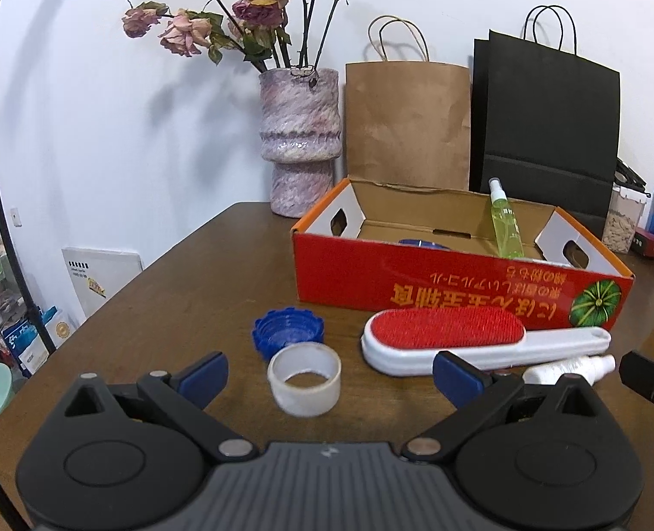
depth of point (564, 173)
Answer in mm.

389 mm.

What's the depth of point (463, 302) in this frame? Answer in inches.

10.1 in.

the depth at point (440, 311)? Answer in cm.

23.8 cm.

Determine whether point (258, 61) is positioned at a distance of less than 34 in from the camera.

Yep.

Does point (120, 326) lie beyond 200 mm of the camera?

Yep.

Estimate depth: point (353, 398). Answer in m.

0.200 m.

